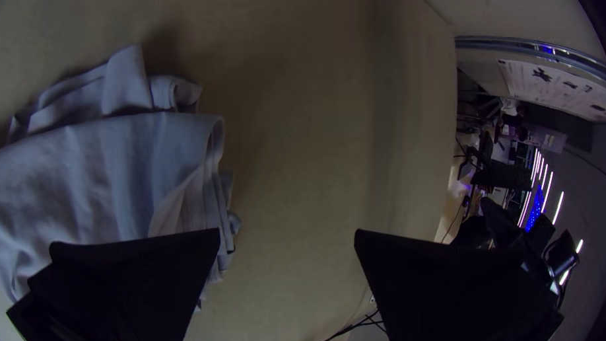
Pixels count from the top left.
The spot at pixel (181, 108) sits 17 centimeters from the camera.
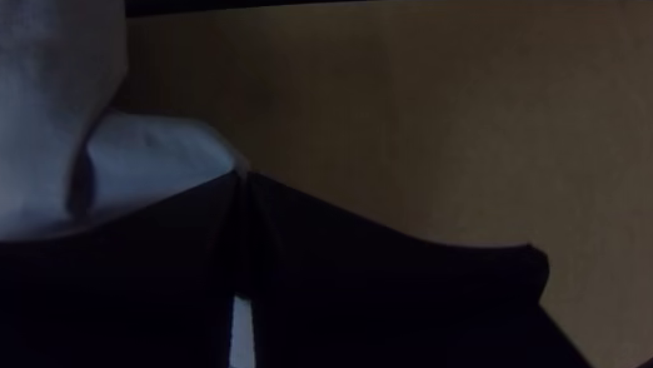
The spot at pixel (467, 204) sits 17 centimeters from the camera.
